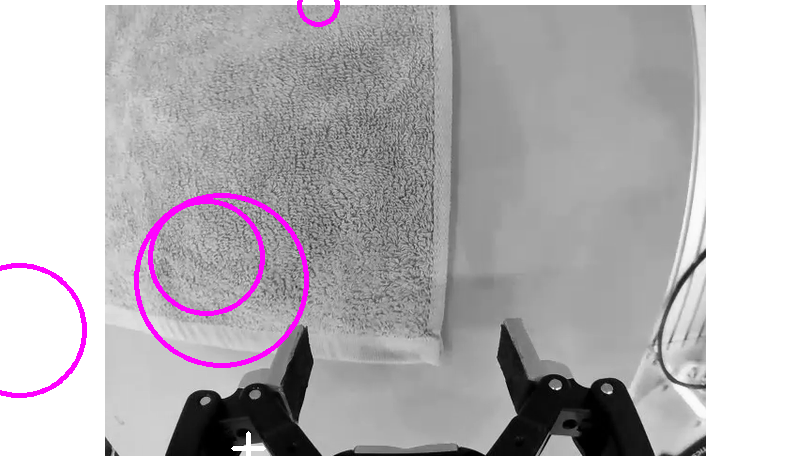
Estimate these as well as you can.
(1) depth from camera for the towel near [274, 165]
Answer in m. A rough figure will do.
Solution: 0.15
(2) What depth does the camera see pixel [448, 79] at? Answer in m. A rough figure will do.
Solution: 0.13
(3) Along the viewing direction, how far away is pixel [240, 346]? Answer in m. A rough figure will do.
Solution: 0.18
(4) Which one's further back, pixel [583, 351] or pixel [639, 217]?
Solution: pixel [583, 351]
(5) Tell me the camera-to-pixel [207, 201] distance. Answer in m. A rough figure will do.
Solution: 0.16
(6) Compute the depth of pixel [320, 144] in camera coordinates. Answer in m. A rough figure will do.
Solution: 0.14
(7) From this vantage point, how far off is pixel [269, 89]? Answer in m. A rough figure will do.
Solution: 0.14
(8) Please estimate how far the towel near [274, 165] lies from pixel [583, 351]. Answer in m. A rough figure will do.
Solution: 0.19
